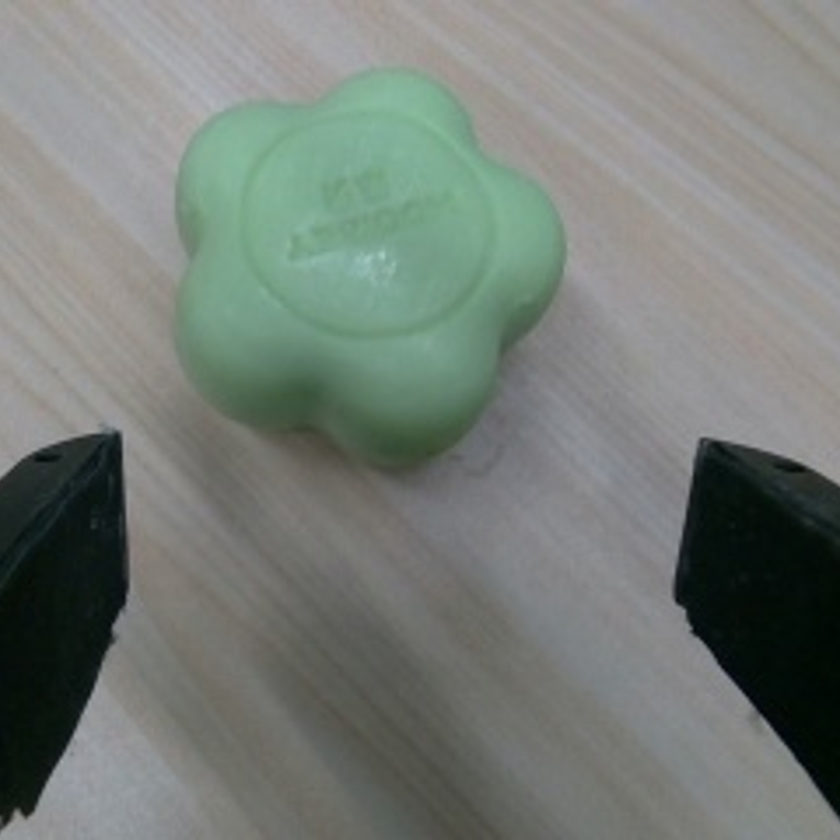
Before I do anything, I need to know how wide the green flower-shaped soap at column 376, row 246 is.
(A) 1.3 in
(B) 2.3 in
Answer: B
